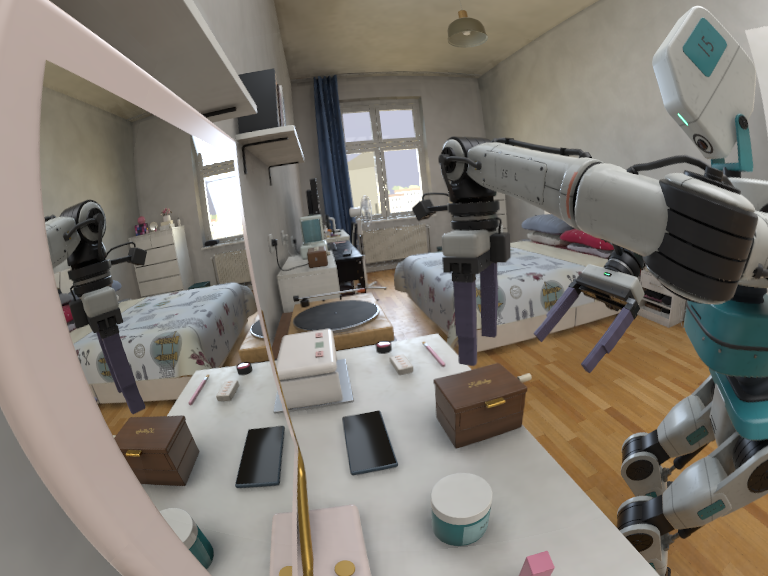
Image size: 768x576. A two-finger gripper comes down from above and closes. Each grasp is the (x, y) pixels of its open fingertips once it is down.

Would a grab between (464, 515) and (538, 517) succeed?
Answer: No

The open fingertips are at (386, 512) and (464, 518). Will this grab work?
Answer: No

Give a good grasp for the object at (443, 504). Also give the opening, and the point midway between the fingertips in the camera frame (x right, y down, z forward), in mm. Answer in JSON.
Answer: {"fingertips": [[422, 509], [499, 509]], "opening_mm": 89, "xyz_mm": [88, 253, 317]}

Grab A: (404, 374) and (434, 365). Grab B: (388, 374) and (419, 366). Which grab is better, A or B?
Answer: B

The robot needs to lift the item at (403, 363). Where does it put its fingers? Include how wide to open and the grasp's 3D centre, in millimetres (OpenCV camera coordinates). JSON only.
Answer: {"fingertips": [[383, 370], [420, 364]], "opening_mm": 84, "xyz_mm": [40, 178, 730]}

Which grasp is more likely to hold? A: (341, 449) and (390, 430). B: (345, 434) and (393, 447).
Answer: A

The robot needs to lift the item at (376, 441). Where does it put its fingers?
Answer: [[340, 446], [395, 435]]

